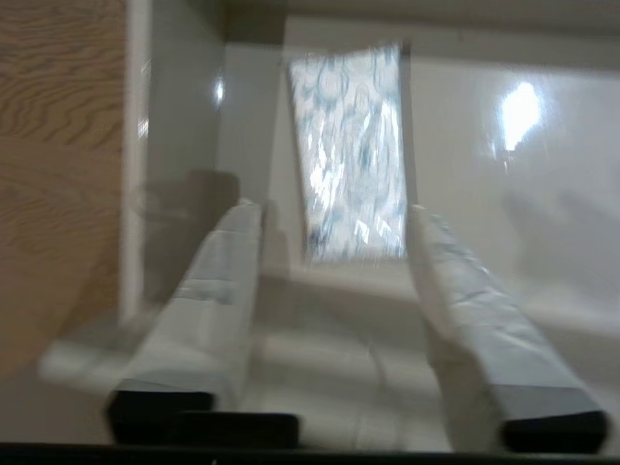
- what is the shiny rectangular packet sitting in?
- it's lying inside a pale, shallow box or tray.
- quick check: the spot at (144, 240) or the tissue pack at (352, 148) closer to cam? Answer in JSON.
- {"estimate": "spot at (144, 240)"}
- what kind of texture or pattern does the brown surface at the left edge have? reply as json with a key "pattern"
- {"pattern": "wood grain"}
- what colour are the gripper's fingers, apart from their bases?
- white or light grey
